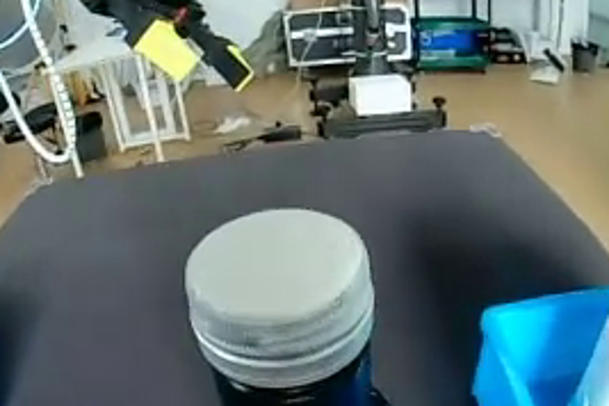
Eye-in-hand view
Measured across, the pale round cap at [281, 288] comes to 3.6 centimeters.
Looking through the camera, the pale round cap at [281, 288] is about 9.4 centimeters away.
